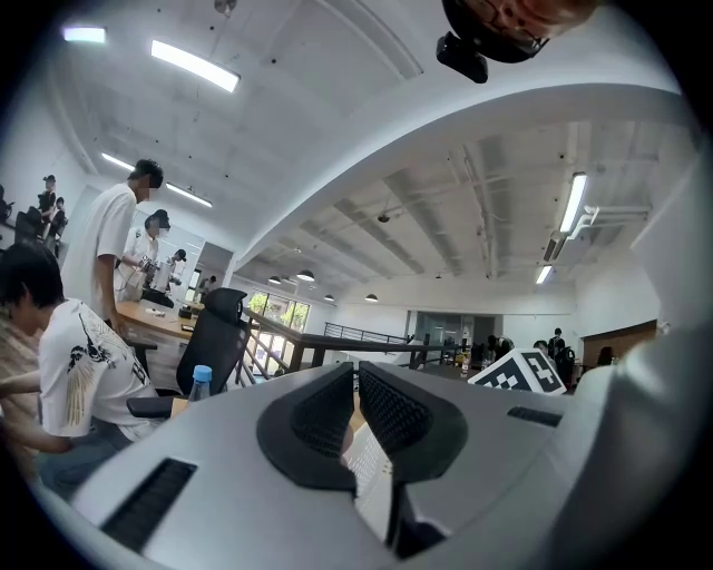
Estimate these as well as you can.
Query: camera to the spot at pixel [400, 312] distance pls
Result: 6.46 m
Query: distance camera the spot at pixel [285, 223]
Result: 1.97 m
Query: In the actual world, the spot at pixel [298, 352] is how far from the spot at pixel [285, 223]?
Result: 1.66 m
Query: Depth of the spot at pixel [323, 219] minus depth of the spot at pixel [298, 352]?
Result: 3.58 m
Query: Compute the norm of the vector from the spot at pixel [323, 219] to the spot at pixel [502, 269].
Result: 5.74 m
Query: how about the spot at pixel [469, 253], is it farther than 7 m from the camera
Yes or no?
Result: No
